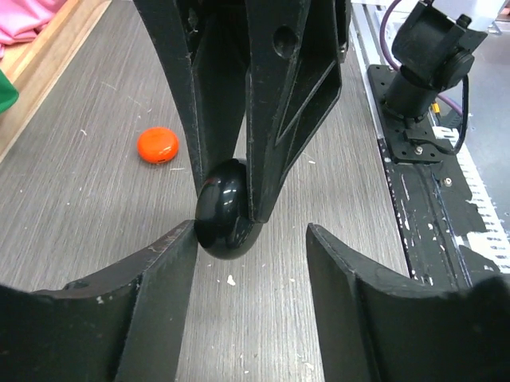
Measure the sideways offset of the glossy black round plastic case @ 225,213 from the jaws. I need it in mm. Left 10 millimeters.
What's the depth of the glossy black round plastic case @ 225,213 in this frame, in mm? 131 millimeters.
